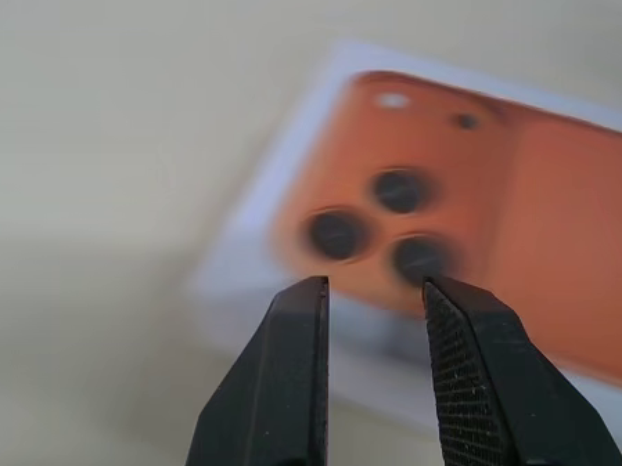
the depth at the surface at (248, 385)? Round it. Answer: roughly 7 cm
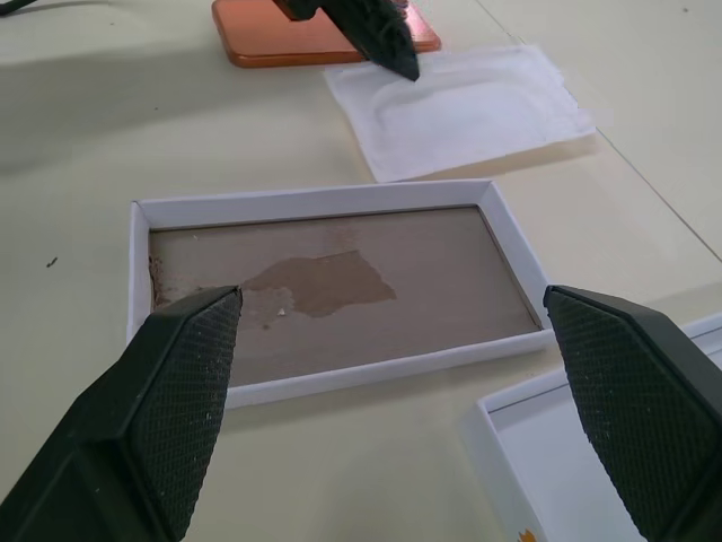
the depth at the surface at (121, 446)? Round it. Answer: roughly 5 cm
